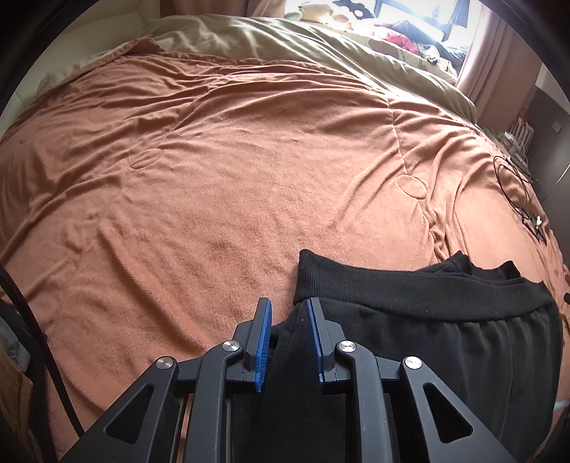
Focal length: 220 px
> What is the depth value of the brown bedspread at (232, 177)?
9.3 in.
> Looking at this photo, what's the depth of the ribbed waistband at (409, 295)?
6.1 in.
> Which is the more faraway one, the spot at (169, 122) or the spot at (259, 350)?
The spot at (169, 122).
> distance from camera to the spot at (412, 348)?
5.3 in.
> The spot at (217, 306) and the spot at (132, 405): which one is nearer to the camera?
The spot at (132, 405).
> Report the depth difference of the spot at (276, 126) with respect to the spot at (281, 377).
7.5 in.
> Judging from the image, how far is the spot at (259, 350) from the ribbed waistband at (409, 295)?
5.3 in.
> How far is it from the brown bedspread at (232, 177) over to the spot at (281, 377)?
8.1 in.
